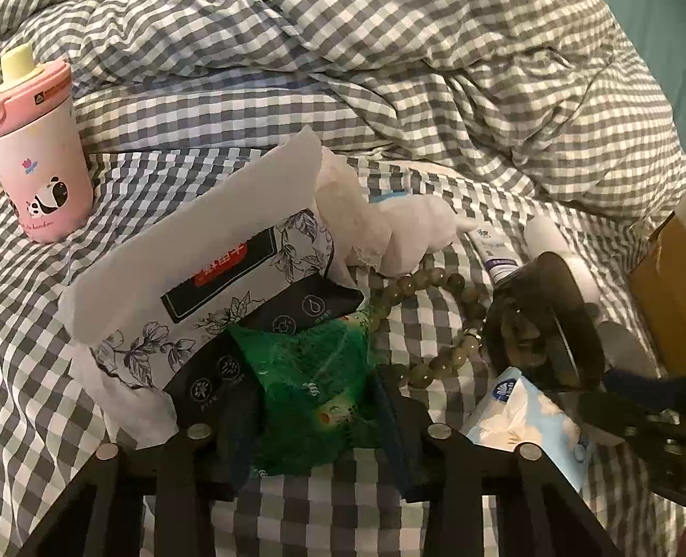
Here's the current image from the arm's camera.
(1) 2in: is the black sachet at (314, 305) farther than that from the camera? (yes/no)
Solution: Yes
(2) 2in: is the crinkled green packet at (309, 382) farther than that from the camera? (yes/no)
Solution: Yes
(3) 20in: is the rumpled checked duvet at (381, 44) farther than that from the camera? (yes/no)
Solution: No
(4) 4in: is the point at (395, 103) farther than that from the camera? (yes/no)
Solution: Yes
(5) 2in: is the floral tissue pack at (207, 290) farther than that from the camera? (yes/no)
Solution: Yes
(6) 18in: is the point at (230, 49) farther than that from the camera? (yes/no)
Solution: No
